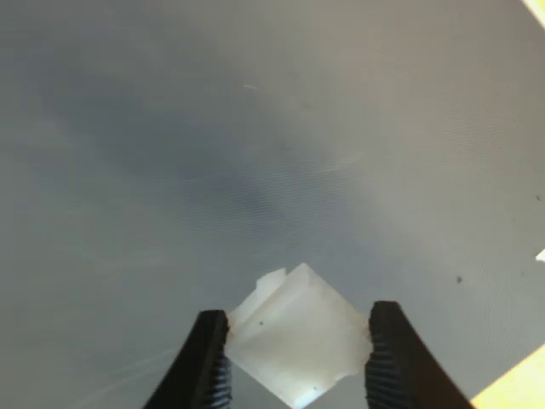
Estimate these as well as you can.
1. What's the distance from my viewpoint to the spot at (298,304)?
The distance from the camera to the spot at (298,304) is 11.6 cm.
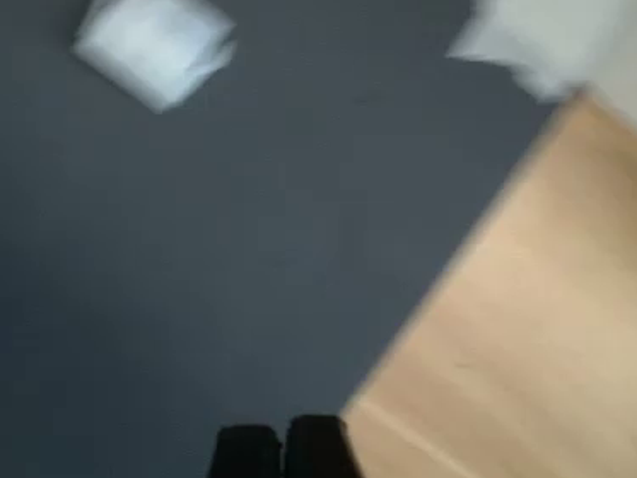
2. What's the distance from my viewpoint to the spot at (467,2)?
The distance from the camera to the spot at (467,2) is 27.2 cm.
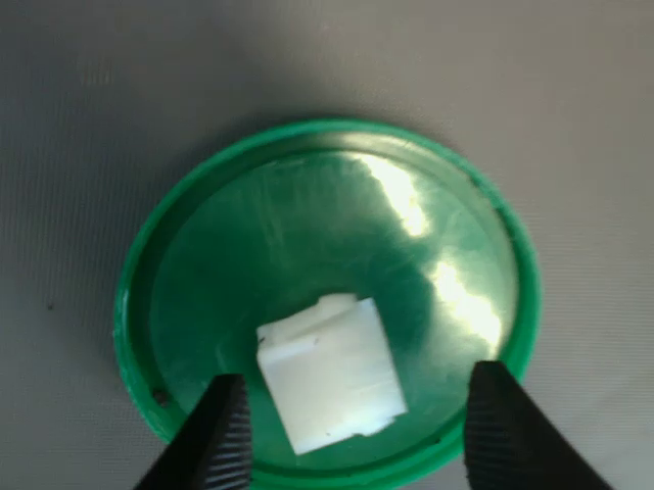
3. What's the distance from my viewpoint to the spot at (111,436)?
The distance from the camera to the spot at (111,436) is 14.1 cm.
